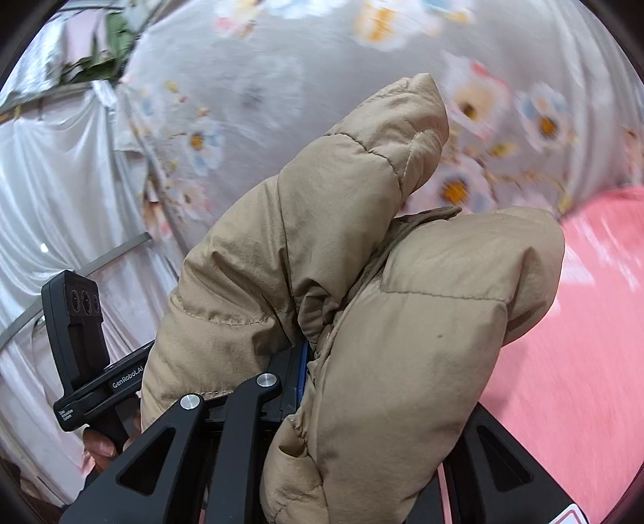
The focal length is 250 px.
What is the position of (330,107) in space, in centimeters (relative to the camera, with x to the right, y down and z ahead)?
(1.3, -32.2, 41.4)

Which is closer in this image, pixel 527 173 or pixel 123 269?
pixel 527 173

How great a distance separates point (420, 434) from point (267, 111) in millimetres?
574

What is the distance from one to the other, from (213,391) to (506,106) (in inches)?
24.43

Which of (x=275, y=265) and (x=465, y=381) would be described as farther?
(x=275, y=265)

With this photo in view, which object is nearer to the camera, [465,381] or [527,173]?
[465,381]

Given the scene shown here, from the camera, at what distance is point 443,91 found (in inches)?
13.92

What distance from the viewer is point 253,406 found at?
0.06m

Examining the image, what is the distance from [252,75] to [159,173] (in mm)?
478

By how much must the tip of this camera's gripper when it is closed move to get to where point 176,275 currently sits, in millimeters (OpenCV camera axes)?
(-520, -22, 647)

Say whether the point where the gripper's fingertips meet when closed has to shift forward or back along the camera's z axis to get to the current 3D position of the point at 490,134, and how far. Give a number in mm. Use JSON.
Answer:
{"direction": "forward", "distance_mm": 251}

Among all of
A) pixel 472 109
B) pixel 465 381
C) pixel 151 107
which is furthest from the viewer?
pixel 151 107

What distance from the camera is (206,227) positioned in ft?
2.43

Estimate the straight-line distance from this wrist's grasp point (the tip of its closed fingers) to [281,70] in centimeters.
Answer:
52.3

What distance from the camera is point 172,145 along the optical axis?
1.899ft

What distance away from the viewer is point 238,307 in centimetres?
8.8

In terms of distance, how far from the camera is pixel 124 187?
62.7 cm

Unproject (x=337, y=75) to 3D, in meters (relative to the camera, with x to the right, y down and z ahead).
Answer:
(0.028, -0.376, 0.372)

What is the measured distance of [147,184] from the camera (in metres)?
0.63

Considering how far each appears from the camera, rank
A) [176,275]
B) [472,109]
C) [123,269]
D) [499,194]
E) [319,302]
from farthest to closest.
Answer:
[176,275] → [123,269] → [499,194] → [472,109] → [319,302]

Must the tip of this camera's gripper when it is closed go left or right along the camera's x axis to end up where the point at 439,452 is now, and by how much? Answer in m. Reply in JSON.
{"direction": "right", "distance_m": 0.026}

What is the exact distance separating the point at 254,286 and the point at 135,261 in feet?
2.76

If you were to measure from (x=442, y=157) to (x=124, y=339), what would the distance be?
0.98m

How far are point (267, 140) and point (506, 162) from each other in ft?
1.76

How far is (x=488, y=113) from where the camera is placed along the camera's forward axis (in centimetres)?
35.3

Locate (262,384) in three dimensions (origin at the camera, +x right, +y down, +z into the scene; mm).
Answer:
(-19, 35, 71)

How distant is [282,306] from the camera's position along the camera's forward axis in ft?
0.29
